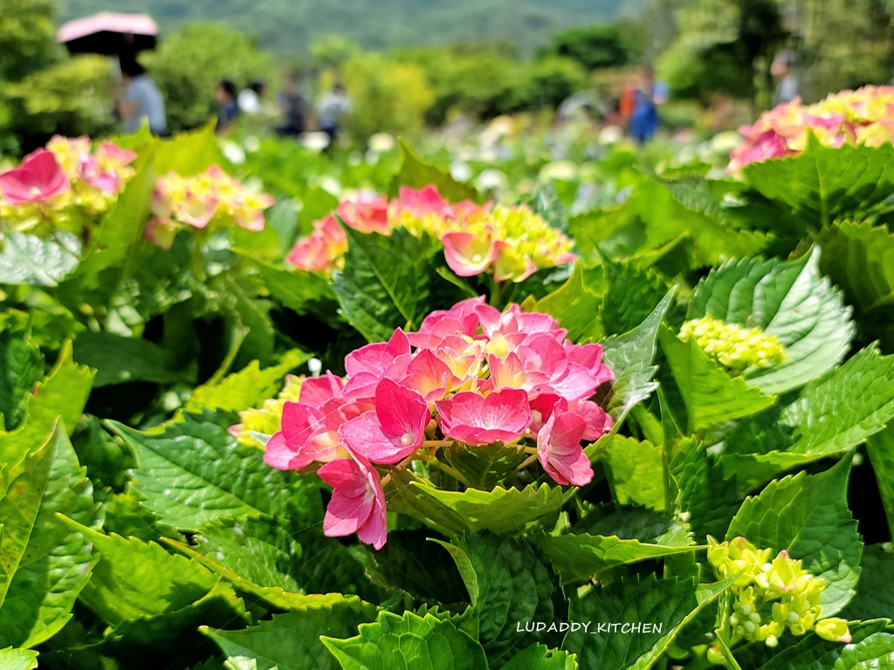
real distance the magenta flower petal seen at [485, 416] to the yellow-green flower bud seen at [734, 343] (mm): 154
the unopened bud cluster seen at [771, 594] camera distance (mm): 427
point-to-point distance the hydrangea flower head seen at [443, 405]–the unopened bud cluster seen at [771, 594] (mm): 146
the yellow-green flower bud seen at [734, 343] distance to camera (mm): 513
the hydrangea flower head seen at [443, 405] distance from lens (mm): 417
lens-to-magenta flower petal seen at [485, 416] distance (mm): 418
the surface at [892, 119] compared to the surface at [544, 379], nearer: surface at [544, 379]
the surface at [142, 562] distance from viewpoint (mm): 444
